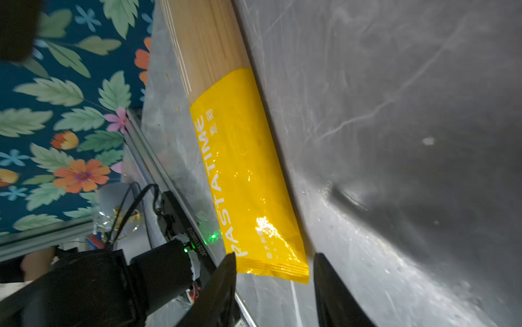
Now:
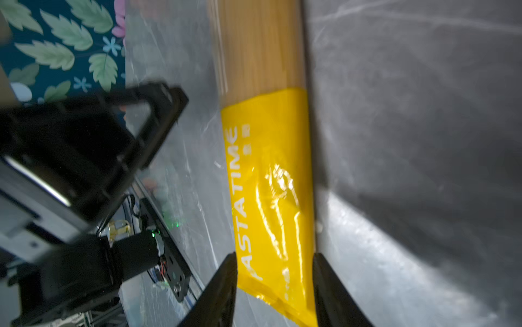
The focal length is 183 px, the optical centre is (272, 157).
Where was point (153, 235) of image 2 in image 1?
[186, 250]
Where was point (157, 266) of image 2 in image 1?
[187, 290]
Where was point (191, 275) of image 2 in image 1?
[240, 317]
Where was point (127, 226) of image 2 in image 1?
[136, 214]
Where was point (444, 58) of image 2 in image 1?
out of view
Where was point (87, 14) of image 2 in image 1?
out of view
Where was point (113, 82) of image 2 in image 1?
[130, 24]
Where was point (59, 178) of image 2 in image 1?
out of view
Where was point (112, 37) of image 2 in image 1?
out of view
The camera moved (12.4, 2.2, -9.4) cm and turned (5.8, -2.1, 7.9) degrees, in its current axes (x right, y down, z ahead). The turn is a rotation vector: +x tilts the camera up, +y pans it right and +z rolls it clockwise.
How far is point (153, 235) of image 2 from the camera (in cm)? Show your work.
Same point in image 1: (186, 250)
Lens distortion: small, but non-square pixels can throw off triangulation
Depth by eye ≈ 32.6 cm
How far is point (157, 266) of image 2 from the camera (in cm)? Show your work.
Same point in image 1: (187, 290)
Lens distortion: small, but non-square pixels can throw off triangulation
Depth by eye ≈ 33.1 cm
